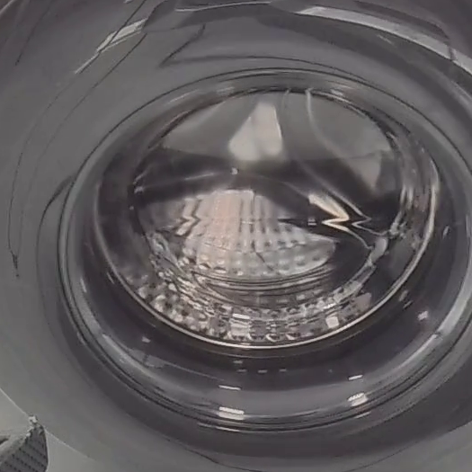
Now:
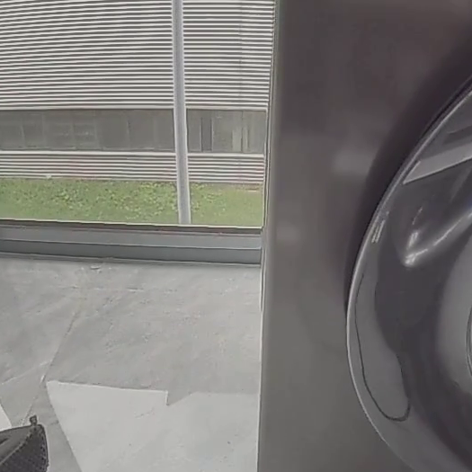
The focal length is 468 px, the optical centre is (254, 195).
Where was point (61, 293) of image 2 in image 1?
out of view
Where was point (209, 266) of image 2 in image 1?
hidden
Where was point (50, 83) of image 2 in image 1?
out of view
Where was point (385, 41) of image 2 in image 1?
out of view
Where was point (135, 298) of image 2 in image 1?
out of view
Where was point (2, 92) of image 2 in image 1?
out of view
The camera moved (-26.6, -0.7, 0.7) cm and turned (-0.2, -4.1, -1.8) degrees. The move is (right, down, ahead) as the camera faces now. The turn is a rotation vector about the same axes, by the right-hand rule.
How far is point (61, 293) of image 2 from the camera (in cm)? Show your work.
Same point in image 1: out of view, so can't triangulate
Estimated depth ≈ 103.1 cm
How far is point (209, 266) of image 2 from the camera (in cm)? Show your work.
Same point in image 1: hidden, so can't triangulate
Estimated depth ≈ 115.6 cm
